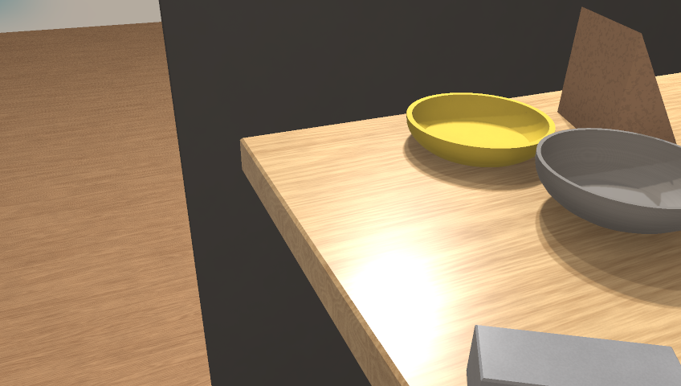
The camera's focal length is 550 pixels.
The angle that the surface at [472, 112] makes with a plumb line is 39°.
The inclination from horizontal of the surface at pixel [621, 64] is 90°.
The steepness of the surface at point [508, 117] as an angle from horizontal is 55°.
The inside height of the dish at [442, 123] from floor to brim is 2 centimeters.
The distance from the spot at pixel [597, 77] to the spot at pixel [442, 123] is 12 centimeters.
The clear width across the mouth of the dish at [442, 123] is 10 centimeters.
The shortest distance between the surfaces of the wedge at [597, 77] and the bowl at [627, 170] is 4 centimeters.
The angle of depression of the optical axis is 30°.
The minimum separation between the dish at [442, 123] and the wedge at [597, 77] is 4 centimeters.
